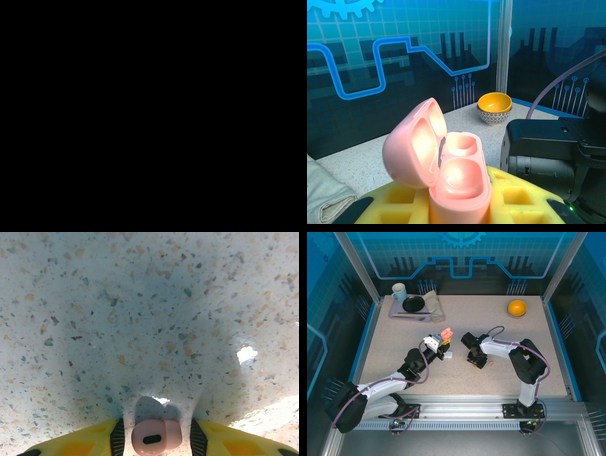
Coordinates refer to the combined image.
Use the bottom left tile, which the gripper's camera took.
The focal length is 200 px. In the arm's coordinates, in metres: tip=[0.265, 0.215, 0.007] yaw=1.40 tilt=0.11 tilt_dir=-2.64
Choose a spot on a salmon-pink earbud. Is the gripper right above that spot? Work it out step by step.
Salmon-pink earbud: pixel (155, 439)
Spot straight below the gripper: (157, 429)
Gap right in the image ≈ 0.000 m
Gap up in the image ≈ 0.005 m, ignoring height (the point only appears below the landing spot because of the viewpoint)
Image right, in the arm's axes = (cos(yaw), sin(yaw)) = (cos(1.40), sin(1.40)) = (0.170, 0.985)
Image up, in the arm's axes = (-sin(yaw), cos(yaw)) = (-0.985, 0.170)
Move = gap right × image right + gap up × image up = 0.000 × (0.170, 0.985) + 0.005 × (-0.985, 0.170) = (-0.005, 0.001) m
Target = tip + move = (0.265, 0.215) + (-0.005, 0.001) = (0.260, 0.216) m
Length of the move = √((-0.005)² + 0.001²) = 0.005 m
Lined up (within 0.02 m)? 0.005 < 0.02, so yes
